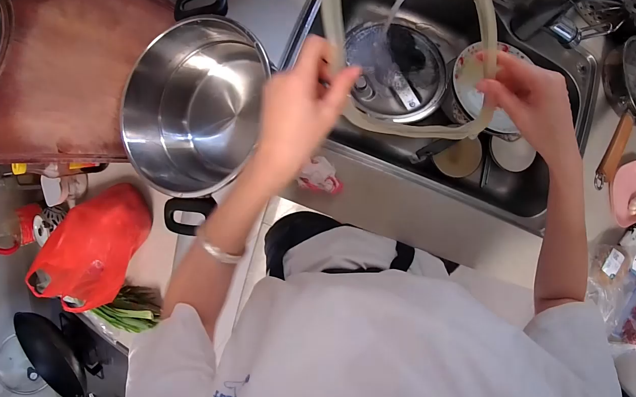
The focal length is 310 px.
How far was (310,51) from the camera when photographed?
240mm

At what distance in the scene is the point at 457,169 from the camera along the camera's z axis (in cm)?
64.3

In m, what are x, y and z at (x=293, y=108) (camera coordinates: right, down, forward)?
(-0.021, -0.073, 0.245)

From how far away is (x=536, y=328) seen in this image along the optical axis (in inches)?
9.74

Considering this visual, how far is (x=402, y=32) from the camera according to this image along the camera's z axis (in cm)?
61.6

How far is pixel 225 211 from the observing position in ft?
0.924

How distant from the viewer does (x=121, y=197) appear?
51.9 cm

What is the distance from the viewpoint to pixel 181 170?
1.490 feet

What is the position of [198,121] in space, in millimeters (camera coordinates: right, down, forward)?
(-224, -142, 537)

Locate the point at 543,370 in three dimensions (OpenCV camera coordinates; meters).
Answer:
(0.173, 0.137, 0.167)

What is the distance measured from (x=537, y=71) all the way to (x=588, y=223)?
1.547 ft

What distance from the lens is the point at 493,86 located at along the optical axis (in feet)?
0.793

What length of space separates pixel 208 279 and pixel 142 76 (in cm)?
30.1

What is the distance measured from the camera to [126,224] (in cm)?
47.0
